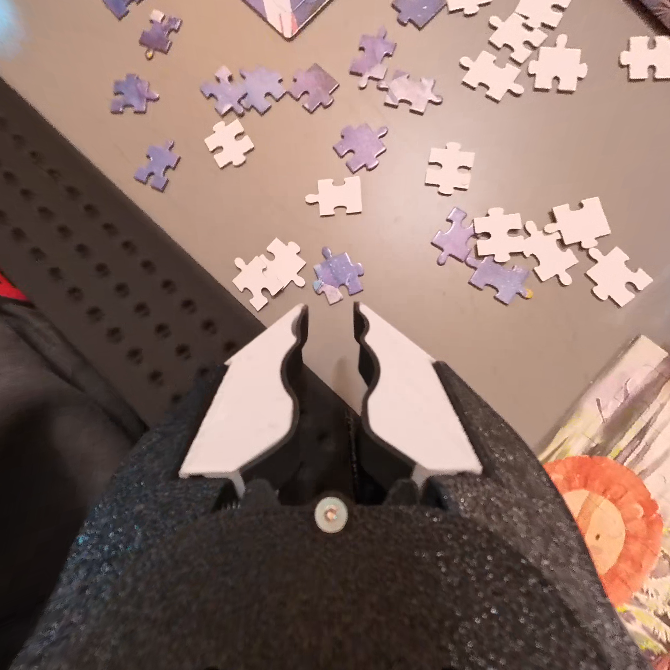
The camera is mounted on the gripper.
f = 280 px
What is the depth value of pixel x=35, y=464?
around 5.9 inches
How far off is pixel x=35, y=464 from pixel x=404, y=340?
around 7.9 inches
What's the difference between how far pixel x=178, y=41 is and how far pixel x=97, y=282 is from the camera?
around 1.4 inches
